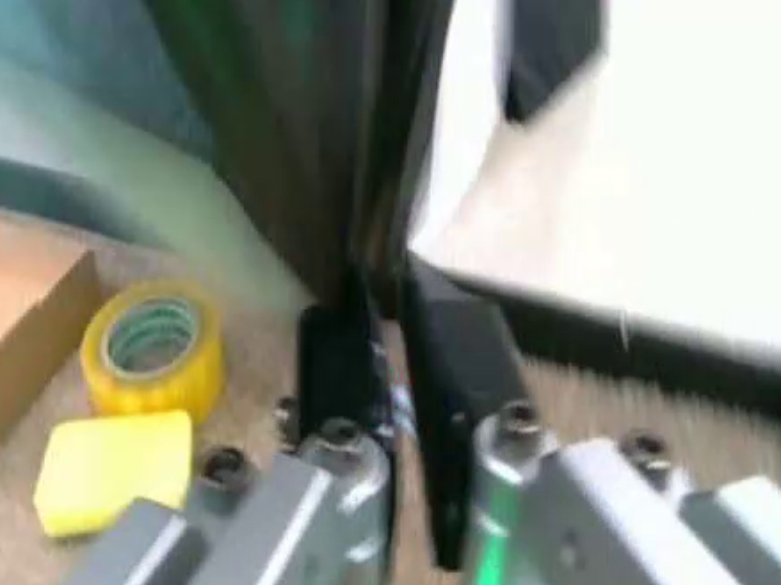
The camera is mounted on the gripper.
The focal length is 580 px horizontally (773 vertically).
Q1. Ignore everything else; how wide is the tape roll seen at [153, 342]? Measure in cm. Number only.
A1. 12.3

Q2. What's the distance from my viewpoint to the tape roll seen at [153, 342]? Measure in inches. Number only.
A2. 21.4

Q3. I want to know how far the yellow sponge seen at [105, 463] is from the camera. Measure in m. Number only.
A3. 0.450

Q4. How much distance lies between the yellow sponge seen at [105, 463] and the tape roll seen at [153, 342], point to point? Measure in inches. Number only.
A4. 4.5

